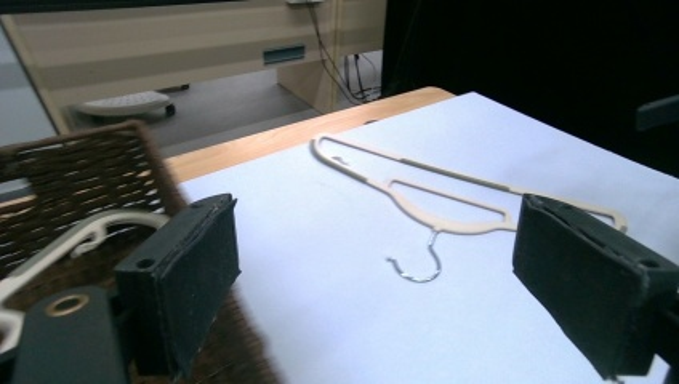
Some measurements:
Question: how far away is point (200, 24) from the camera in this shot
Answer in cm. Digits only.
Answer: 130.2

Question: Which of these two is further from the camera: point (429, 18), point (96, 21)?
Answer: point (429, 18)

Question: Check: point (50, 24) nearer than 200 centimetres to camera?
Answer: Yes.

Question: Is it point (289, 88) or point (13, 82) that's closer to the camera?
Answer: point (13, 82)

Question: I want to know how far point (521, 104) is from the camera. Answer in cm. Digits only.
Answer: 117.5

